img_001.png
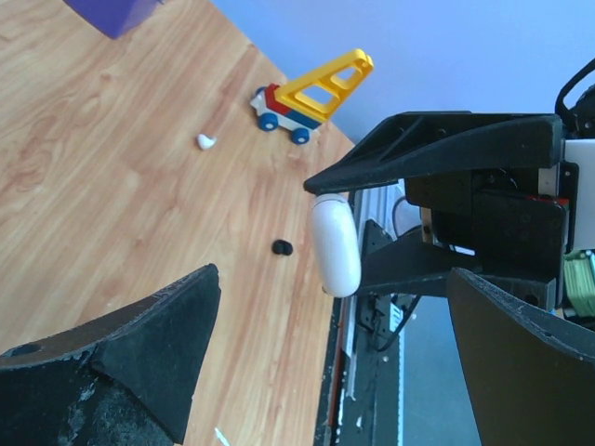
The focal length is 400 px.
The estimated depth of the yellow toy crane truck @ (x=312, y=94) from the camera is 57 centimetres.
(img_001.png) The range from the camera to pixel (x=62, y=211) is 35 centimetres.
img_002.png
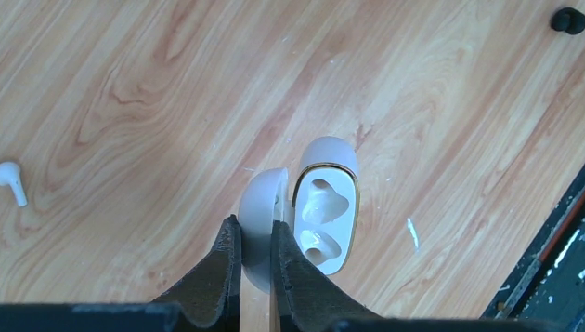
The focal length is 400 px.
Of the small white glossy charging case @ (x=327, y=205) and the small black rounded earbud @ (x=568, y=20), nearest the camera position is the small white glossy charging case.
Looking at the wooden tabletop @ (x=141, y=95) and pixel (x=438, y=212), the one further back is pixel (x=438, y=212).
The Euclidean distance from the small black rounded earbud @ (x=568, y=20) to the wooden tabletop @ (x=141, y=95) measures 36 centimetres.
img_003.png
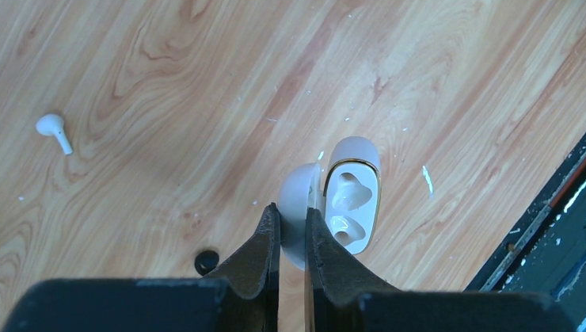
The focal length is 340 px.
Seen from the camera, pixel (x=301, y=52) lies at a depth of 28 centimetres.
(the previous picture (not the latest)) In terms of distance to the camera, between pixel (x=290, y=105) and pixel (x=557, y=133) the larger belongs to pixel (x=557, y=133).
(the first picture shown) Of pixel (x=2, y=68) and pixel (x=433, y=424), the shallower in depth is pixel (x=2, y=68).
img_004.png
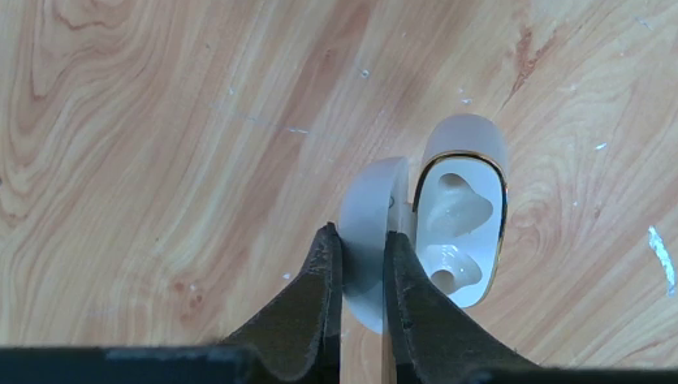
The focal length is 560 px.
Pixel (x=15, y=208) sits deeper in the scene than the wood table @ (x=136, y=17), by 6 centimetres.
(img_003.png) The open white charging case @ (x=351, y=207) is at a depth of 14 centimetres.
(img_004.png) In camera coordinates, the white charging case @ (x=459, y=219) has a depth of 14 centimetres.
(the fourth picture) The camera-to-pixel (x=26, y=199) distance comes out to 29 centimetres.
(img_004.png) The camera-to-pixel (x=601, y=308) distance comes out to 23 centimetres.
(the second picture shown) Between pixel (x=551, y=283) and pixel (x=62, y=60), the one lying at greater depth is pixel (x=551, y=283).
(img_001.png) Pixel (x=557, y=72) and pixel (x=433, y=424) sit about 62 centimetres from each other.
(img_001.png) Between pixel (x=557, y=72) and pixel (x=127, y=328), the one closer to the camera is pixel (x=127, y=328).
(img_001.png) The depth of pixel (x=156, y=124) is 46 centimetres.
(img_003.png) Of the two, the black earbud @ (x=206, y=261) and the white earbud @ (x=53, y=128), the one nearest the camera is the white earbud.
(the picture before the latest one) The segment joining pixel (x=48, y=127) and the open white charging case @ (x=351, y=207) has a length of 24 centimetres.
